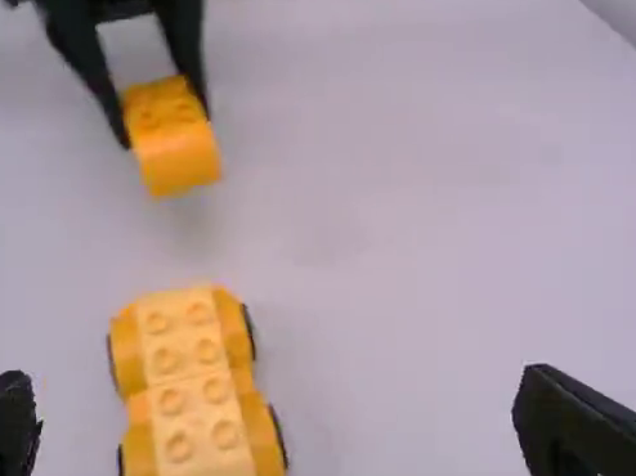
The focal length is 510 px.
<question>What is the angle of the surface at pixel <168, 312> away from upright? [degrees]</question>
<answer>81</answer>
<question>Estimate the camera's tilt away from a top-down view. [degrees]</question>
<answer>37</answer>
